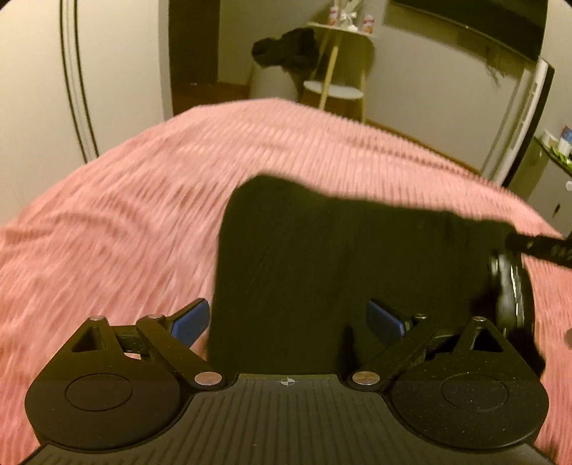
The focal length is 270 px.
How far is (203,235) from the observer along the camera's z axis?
0.862 feet

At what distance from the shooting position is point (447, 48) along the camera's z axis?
114.2 cm

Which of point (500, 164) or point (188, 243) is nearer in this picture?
point (188, 243)

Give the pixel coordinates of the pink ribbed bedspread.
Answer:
[118,229]

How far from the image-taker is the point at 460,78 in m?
1.211

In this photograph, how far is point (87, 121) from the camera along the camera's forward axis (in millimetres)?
824

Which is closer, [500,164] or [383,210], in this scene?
[383,210]

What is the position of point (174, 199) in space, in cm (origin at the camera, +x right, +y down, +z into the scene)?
(-12.9, -4.2, 28.6)

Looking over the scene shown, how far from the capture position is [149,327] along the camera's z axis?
0.269 feet

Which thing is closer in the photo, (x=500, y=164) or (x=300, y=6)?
(x=500, y=164)

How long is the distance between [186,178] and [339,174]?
19.8cm

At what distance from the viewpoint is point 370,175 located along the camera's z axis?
35.2 centimetres

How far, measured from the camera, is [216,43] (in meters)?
1.980

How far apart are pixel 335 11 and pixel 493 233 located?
1.496 metres

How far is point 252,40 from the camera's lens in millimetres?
1814

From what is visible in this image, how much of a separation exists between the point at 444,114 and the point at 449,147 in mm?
230

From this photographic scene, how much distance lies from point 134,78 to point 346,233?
4.195 ft

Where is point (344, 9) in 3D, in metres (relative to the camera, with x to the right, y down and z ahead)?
(0.324, -1.292, 1.090)
